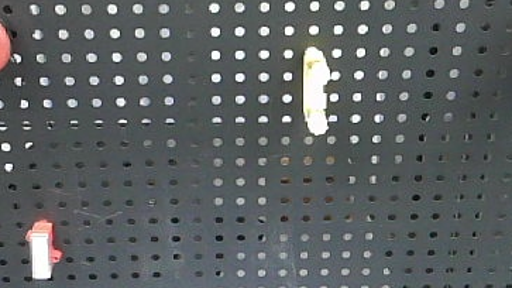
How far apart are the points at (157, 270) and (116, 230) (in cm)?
4.5
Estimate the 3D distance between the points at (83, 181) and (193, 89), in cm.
10.3
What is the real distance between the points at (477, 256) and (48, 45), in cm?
34.4
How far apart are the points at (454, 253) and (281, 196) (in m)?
0.141
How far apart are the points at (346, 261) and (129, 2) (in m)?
0.245
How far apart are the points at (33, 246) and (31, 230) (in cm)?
1.1
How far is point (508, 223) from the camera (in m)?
0.514
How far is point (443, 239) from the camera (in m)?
0.516
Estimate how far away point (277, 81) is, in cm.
45.9
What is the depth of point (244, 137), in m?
0.478
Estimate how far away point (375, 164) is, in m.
0.486
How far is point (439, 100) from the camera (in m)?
0.467
